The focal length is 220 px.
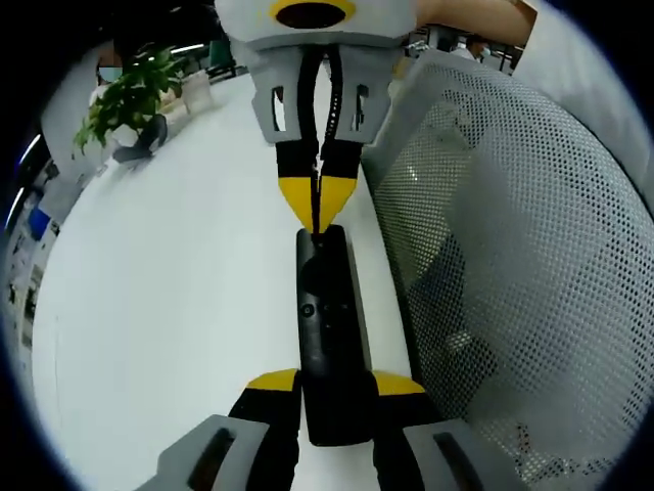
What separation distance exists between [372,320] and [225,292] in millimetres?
130

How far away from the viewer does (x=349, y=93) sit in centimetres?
9.9

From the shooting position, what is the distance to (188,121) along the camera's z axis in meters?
0.421

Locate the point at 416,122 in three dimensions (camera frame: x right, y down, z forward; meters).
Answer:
(0.076, -0.135, 0.169)

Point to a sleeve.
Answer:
(572,61)

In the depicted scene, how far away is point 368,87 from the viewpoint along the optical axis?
0.094 meters

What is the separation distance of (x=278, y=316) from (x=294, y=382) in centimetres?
7.8

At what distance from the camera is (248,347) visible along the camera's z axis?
151 mm

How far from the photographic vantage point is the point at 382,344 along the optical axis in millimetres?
151

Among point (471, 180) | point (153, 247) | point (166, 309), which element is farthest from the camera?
point (153, 247)

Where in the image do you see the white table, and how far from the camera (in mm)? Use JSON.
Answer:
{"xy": [164, 297], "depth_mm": 170}

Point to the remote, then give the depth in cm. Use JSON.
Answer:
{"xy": [329, 327], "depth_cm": 13.1}

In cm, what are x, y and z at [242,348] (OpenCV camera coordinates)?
(-7.6, 7.0, 15.1)

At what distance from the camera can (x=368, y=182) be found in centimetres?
24.4

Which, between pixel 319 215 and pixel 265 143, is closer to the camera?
pixel 319 215

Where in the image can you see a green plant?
(123, 97)

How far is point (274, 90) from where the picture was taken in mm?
94

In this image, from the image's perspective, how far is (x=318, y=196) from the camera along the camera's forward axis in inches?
6.00

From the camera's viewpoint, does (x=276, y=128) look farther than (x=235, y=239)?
No

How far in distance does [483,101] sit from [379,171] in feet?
0.467

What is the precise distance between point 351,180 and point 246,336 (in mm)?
142
